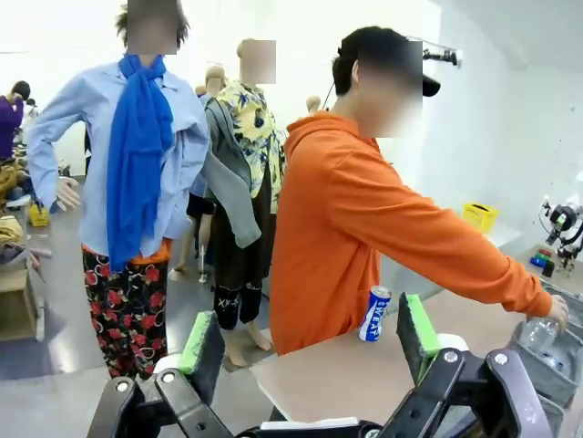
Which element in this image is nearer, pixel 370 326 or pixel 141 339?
pixel 370 326

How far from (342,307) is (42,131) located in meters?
0.999

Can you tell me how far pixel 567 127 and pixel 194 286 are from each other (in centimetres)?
390.7

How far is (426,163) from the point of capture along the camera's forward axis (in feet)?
7.524

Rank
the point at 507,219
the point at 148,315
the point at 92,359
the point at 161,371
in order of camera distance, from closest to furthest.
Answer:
the point at 161,371, the point at 148,315, the point at 92,359, the point at 507,219

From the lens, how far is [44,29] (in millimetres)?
2971

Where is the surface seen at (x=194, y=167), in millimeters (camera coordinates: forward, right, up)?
(1064, -329, 190)

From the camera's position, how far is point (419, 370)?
0.102m

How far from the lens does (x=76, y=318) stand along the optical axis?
1.730m

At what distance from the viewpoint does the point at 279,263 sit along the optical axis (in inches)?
30.66

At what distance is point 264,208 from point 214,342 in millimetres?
1357

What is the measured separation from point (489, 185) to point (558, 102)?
4.184ft

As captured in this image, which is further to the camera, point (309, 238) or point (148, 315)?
point (148, 315)

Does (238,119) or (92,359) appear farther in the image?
(92,359)

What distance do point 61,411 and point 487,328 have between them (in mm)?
1735

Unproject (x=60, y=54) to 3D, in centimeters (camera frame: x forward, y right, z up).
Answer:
(326.2, -315.9, 231.0)

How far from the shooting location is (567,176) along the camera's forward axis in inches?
99.30

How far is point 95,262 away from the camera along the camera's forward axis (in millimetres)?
909

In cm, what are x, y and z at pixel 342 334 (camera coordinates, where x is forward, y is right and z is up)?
(75.5, 12.0, -26.3)

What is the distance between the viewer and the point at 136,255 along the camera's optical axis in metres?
0.925

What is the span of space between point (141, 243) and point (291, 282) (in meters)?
0.491

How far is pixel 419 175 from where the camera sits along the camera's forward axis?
2272 millimetres

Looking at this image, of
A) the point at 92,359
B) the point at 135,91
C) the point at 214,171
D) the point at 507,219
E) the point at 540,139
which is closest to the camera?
the point at 135,91
